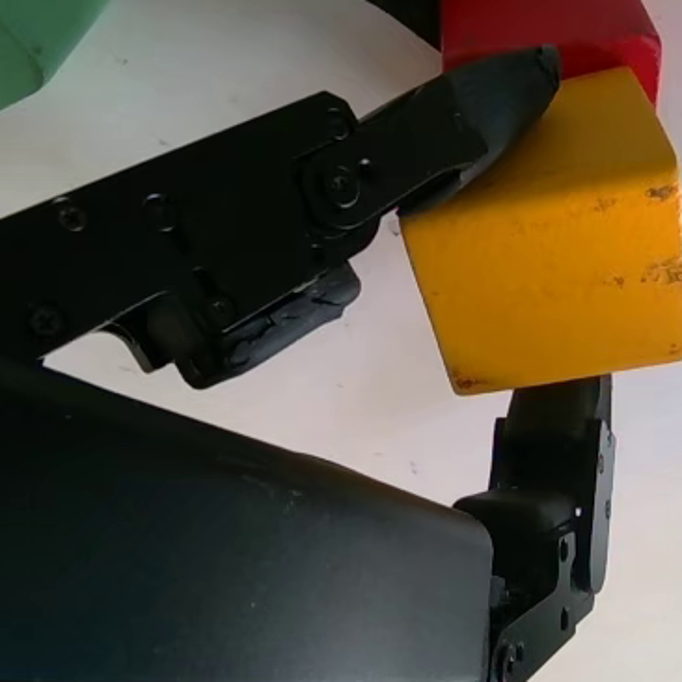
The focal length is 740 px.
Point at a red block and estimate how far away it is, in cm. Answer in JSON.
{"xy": [578, 6], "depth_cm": 16.2}
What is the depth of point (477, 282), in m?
0.119
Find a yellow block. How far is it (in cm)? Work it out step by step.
Pixel: (550, 271)
Edge pixels: (411, 256), (681, 209)
Apparent span = sqrt((681 - 411)**2 + (256 - 209)**2) = 274 px
True span ~ 4.2 cm
Depth = focal length * true span / apparent span = 740 * 4.2 / 274 = 11.3 cm
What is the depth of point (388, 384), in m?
0.303
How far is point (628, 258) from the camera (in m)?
0.115
